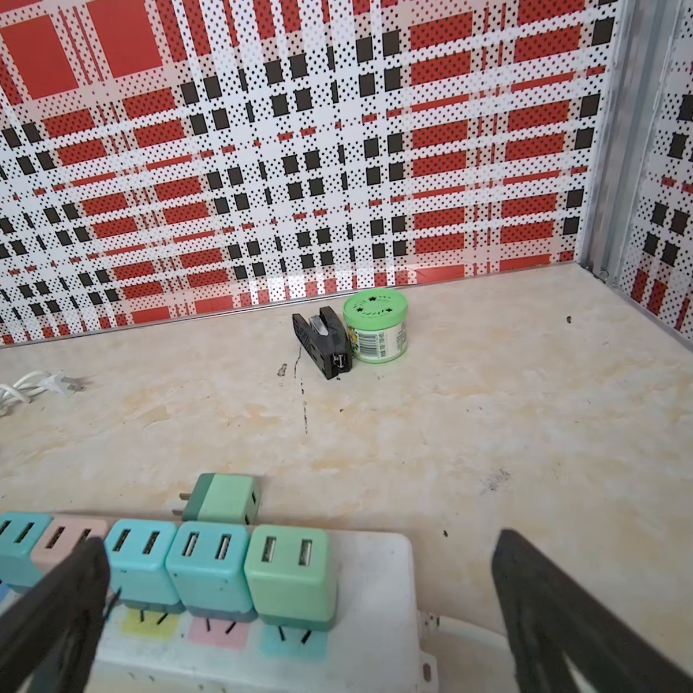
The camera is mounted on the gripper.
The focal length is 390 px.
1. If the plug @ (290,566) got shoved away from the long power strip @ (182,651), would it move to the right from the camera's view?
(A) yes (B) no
(A)
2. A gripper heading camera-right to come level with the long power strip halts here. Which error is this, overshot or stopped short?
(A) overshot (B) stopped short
(A)
